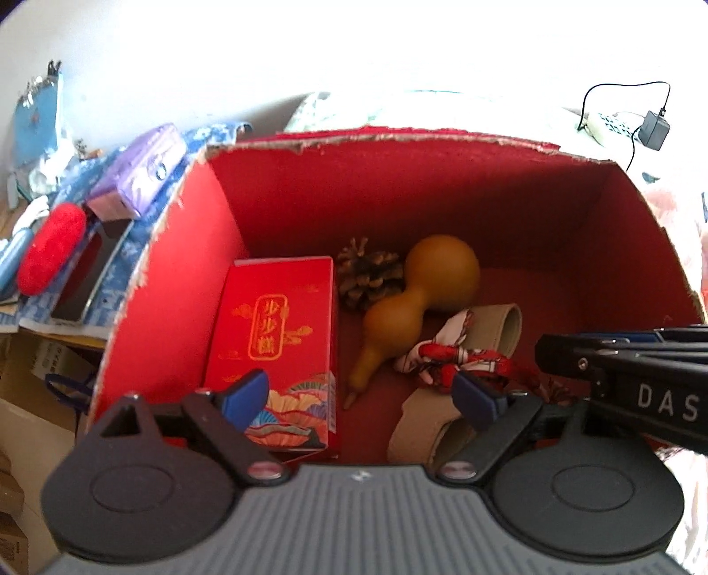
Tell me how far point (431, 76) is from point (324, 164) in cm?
44.7

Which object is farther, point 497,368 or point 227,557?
point 497,368

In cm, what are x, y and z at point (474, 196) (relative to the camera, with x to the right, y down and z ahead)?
(7.9, -7.0, 21.9)

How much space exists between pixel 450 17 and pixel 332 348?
0.553m

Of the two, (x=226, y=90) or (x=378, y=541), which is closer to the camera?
(x=378, y=541)

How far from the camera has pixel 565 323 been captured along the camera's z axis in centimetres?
25.2

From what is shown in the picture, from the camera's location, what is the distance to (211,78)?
0.486 m

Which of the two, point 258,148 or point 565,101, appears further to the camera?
point 565,101

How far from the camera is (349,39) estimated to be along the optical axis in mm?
439

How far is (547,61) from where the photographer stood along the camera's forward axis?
0.419 m

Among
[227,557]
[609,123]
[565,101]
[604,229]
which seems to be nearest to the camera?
[227,557]

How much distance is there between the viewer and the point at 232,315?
0.707 ft

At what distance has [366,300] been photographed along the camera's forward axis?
24.8 cm

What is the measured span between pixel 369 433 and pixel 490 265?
0.179 meters

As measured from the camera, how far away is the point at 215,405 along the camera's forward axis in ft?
0.314

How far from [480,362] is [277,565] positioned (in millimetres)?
167

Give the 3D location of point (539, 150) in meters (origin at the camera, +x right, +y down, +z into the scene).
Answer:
(0.116, -0.096, 0.181)

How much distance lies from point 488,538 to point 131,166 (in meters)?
0.501

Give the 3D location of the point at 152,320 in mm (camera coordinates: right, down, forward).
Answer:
(-107, 13, 142)

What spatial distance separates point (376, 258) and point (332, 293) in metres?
0.042

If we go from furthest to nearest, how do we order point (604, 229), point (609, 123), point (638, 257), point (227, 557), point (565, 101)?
point (565, 101), point (609, 123), point (604, 229), point (638, 257), point (227, 557)

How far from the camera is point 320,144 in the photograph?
0.186 m

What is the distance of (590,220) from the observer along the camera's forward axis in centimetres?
22.2
